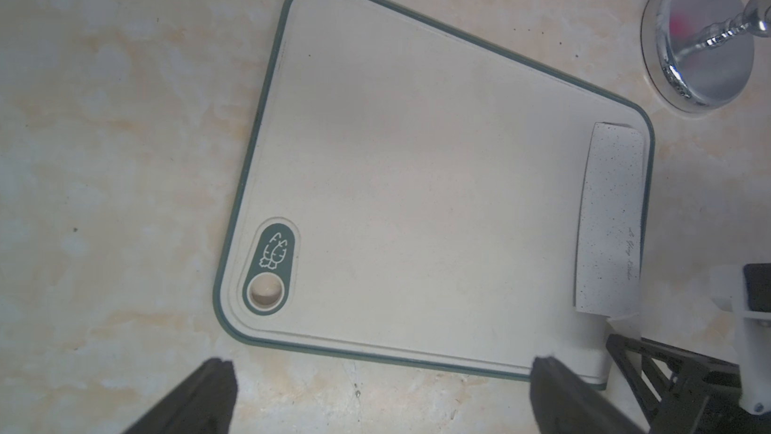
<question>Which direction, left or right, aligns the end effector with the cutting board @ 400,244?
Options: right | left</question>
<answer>right</answer>
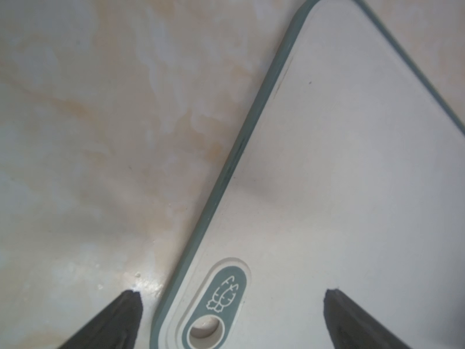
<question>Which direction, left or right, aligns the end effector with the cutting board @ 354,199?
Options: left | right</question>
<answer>right</answer>
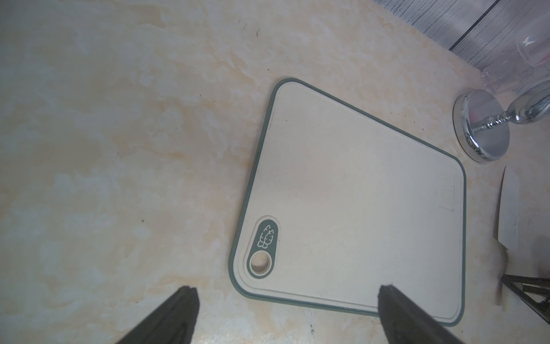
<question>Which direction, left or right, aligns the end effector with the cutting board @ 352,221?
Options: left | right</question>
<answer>right</answer>
